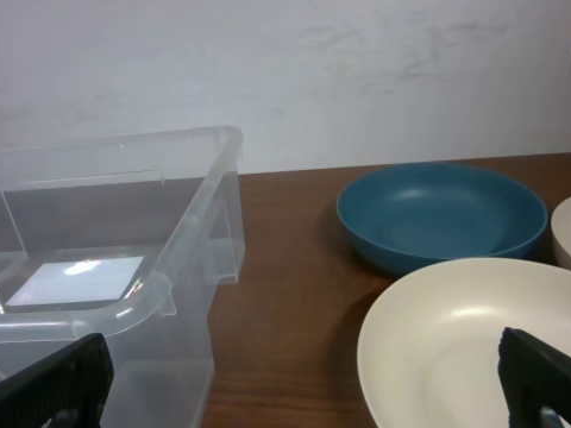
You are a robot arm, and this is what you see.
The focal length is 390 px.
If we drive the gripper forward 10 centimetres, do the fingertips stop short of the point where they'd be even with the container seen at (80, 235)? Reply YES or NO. YES
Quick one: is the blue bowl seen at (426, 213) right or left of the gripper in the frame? right
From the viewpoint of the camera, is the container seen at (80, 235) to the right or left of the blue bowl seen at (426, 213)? left
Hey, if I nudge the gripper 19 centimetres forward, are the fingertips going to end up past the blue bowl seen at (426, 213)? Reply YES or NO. NO
